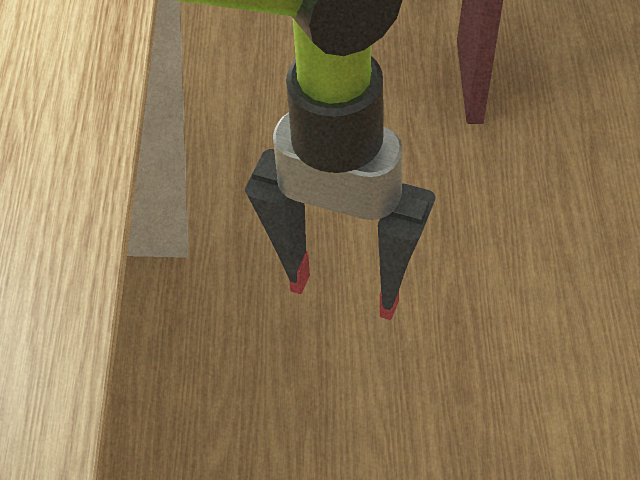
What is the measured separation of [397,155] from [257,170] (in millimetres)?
98

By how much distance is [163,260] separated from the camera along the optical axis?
2285mm

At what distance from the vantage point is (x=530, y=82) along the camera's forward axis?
2.640 meters

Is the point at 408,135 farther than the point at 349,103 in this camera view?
Yes

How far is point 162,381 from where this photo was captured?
2112 millimetres

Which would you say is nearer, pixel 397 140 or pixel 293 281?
pixel 397 140

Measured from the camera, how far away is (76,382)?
4.166 ft

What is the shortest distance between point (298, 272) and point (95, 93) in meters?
0.677

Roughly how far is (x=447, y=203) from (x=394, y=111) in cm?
24.6

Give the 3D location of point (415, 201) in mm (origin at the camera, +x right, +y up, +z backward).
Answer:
(56, 23, -852)

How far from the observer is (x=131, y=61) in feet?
5.216

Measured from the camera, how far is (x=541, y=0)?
2822mm

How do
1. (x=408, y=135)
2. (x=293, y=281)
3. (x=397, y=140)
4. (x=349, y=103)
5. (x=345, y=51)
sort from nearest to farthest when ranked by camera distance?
1. (x=345, y=51)
2. (x=349, y=103)
3. (x=397, y=140)
4. (x=293, y=281)
5. (x=408, y=135)

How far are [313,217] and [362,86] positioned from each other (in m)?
1.600

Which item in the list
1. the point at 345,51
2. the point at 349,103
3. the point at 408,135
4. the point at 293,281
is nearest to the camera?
the point at 345,51

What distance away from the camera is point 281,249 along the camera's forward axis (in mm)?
912

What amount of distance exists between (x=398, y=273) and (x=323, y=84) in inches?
6.64

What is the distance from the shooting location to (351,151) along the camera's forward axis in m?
0.793

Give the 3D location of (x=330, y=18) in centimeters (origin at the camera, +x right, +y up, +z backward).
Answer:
(0.5, 10.7, -70.1)

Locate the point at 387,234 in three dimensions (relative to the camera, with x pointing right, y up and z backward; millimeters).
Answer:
(40, 3, -846)

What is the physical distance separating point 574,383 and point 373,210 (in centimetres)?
137.1

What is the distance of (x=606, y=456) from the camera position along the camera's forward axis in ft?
6.726
